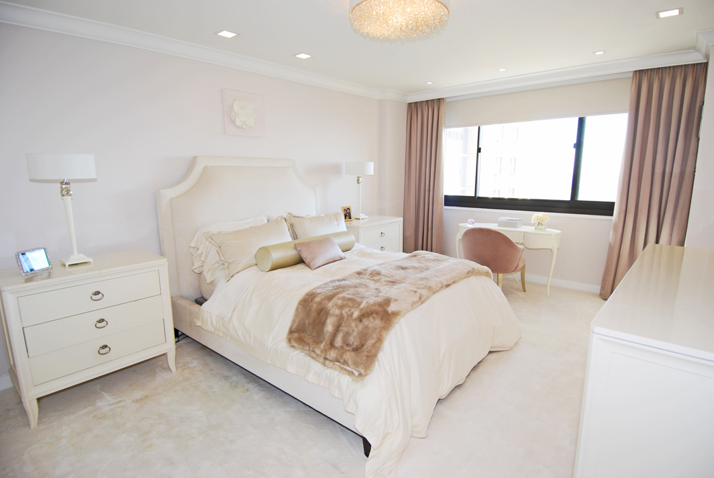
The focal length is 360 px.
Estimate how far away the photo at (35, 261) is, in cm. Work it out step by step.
Opposite edges: (17, 265), (48, 256)
Real size ≈ 20.2 cm
Apparent size = √((48 - 17)² + (265 - 256)²) = 32 px
Depth = focal length · real size / apparent size = 360 · 20.2 / 32 = 227.2 cm
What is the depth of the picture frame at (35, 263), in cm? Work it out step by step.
Opposite edges: (17, 265), (48, 256)
Real size ≈ 20.2 cm
Apparent size = √((48 - 17)² + (265 - 256)²) = 32 px
Depth = focal length · real size / apparent size = 360 · 20.2 / 32 = 227.2 cm
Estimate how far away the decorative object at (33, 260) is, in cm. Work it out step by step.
Opposite edges: (17, 265), (47, 256)
Real size ≈ 20.2 cm
Apparent size = √((47 - 17)² + (265 - 256)²) = 31 px
Depth = focal length · real size / apparent size = 360 · 20.2 / 31 = 234.6 cm
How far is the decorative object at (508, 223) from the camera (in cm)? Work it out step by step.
Opposite edges: (497, 221), (521, 223)
Real size ≈ 30.8 cm
Apparent size = √((521 - 497)² + (223 - 221)²) = 24 px
Depth = focal length · real size / apparent size = 360 · 30.8 / 24 = 462.0 cm
